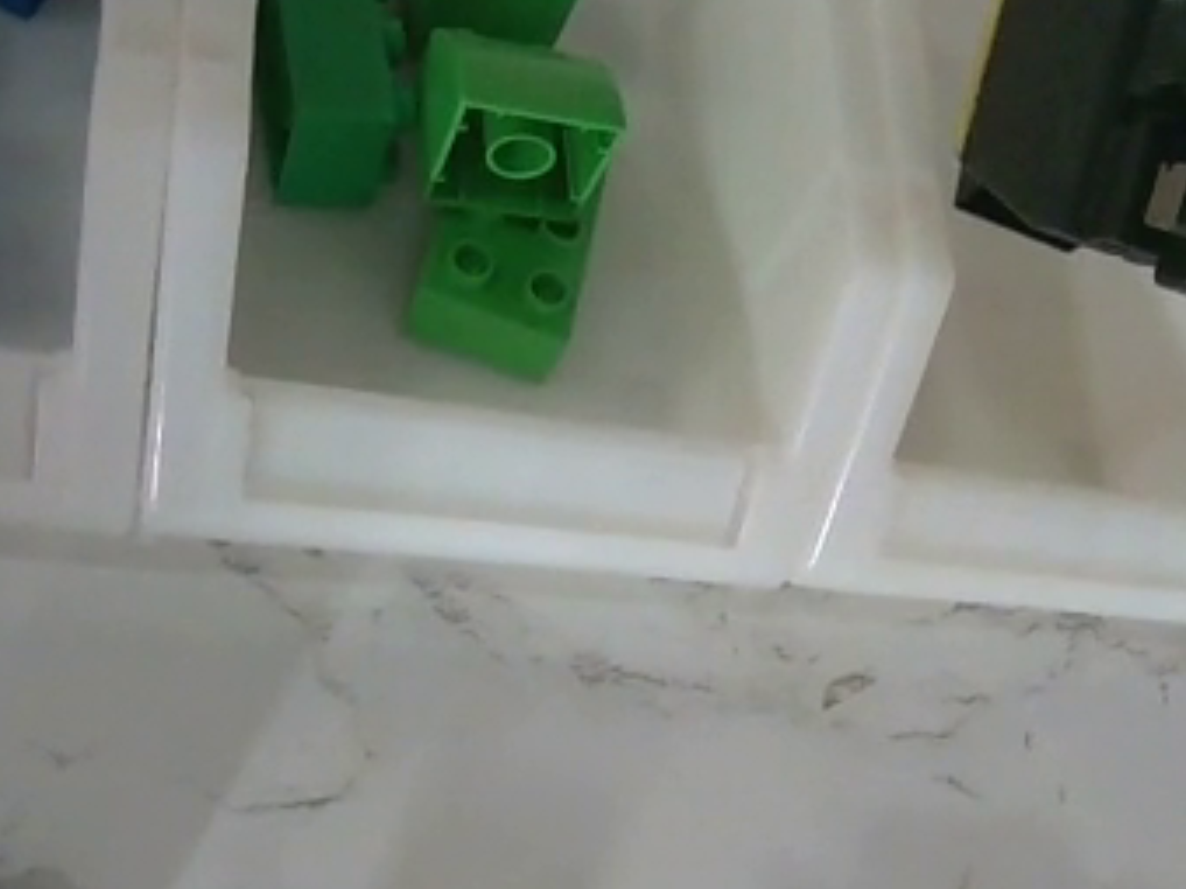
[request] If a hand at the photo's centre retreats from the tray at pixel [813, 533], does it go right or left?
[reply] Left
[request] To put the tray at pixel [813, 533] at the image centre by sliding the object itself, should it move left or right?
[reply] Left
